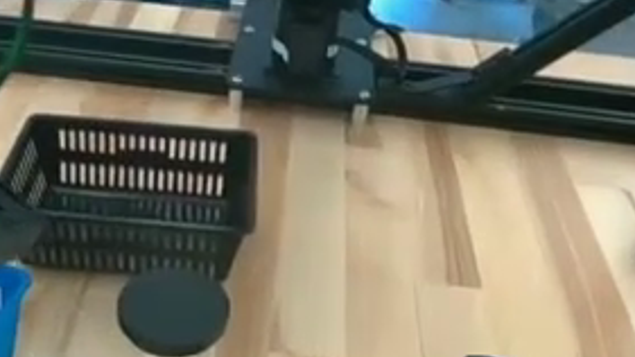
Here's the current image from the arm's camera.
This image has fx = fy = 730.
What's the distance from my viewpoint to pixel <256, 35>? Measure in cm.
Roughly 68.2 cm.
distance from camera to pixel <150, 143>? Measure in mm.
It's about 494 mm away.
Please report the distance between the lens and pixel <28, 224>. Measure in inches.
Approximately 9.9 in.
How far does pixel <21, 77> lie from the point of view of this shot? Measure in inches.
Somewhere near 24.9 in.
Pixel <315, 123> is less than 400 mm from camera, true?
no
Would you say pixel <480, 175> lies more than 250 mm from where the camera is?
yes
